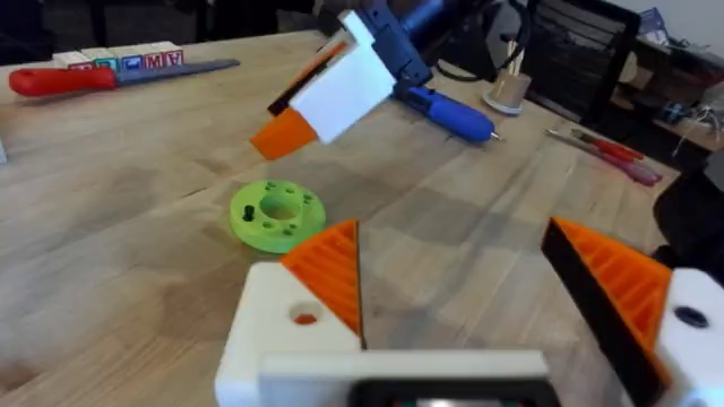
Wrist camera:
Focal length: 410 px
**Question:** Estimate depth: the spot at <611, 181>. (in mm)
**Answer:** 669 millimeters

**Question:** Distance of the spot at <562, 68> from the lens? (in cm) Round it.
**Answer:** 154 centimeters

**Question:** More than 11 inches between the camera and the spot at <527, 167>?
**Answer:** Yes

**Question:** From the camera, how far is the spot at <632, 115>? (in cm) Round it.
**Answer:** 154 centimeters

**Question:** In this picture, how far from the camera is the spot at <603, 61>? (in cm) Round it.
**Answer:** 144 centimeters

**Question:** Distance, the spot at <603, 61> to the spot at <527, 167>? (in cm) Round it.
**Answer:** 110 centimeters

